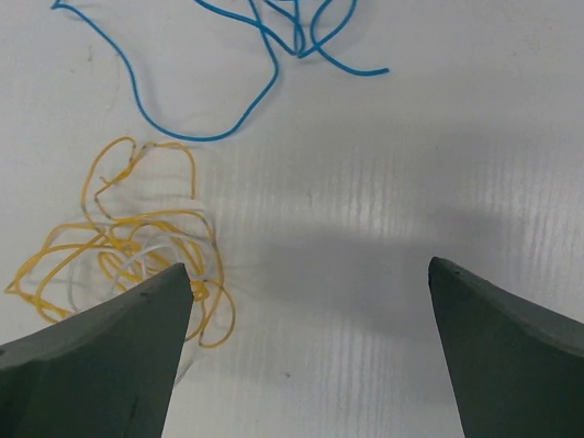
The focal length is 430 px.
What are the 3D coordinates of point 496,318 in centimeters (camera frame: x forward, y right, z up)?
(9.4, 4.6, -2.3)

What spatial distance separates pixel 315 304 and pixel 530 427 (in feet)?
0.392

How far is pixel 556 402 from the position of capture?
71 mm

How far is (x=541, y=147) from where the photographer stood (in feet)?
0.535

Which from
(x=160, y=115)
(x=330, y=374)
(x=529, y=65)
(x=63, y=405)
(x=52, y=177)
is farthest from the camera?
(x=52, y=177)

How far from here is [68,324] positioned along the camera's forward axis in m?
0.096

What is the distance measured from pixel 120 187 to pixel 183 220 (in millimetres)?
41

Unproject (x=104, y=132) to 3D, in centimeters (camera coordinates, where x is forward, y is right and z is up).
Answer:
(22.8, -9.7, 4.5)

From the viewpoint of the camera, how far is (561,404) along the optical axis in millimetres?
69

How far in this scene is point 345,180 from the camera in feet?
0.618

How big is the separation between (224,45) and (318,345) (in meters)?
0.147

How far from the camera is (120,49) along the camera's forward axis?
224 mm

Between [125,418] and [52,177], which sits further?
[52,177]

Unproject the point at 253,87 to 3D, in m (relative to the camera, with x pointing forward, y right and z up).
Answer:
(0.201, -0.018, 0.062)

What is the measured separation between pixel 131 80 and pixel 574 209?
21.2cm

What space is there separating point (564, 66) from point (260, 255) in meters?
0.149

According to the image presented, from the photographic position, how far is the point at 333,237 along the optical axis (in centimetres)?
19.1

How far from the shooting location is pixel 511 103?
0.166m

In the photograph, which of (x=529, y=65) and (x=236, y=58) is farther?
(x=236, y=58)

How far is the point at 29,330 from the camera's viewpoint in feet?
0.810

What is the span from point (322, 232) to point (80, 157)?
0.138m

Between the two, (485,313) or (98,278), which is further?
(98,278)

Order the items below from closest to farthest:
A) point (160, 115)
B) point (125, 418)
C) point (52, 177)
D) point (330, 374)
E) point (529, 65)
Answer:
point (125, 418)
point (529, 65)
point (330, 374)
point (160, 115)
point (52, 177)
